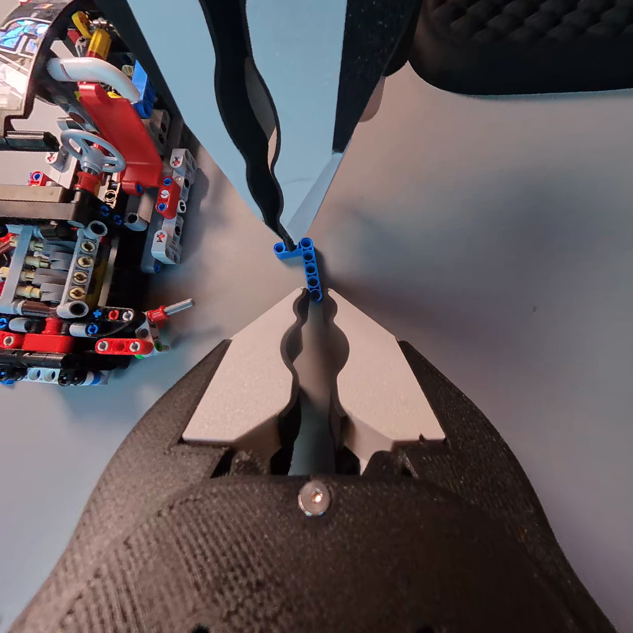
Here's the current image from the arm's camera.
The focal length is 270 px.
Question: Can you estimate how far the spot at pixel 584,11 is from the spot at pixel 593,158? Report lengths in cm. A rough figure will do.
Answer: 9 centimetres

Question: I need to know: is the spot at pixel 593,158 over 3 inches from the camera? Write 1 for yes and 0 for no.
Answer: 1

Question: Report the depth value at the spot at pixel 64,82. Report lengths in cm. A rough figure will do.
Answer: 12 centimetres

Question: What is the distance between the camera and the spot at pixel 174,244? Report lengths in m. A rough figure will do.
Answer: 0.16 metres

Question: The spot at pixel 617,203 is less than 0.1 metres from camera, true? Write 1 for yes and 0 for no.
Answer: 0

